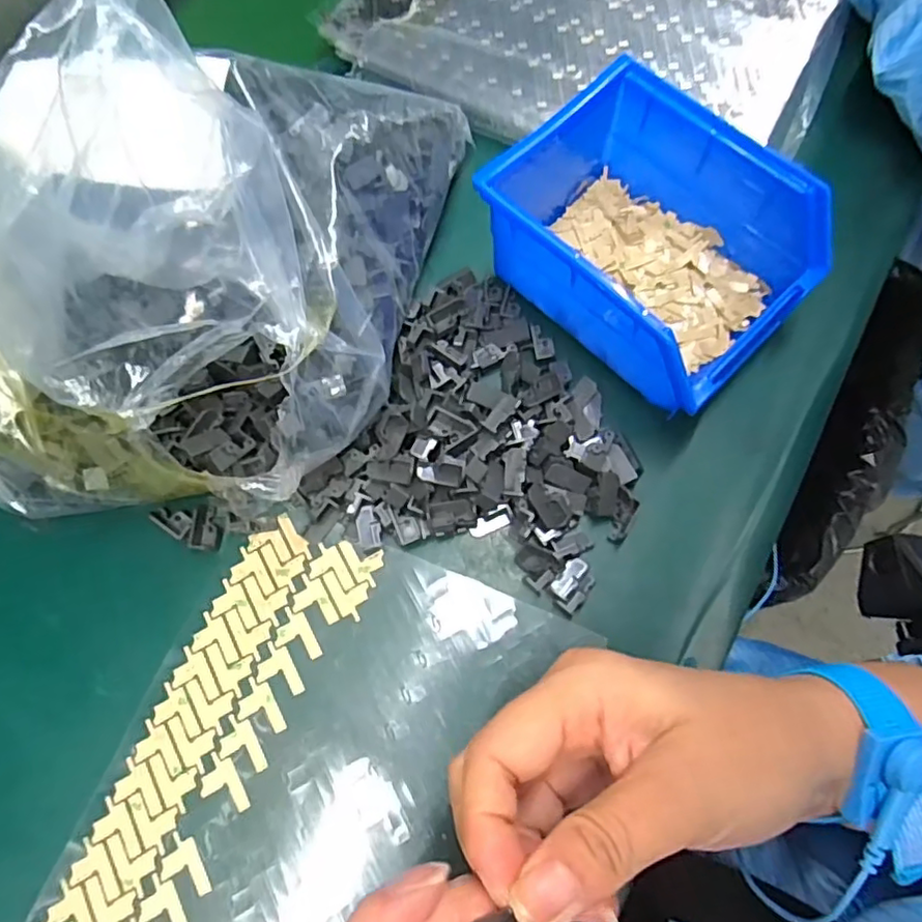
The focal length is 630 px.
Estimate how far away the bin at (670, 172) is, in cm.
30.6
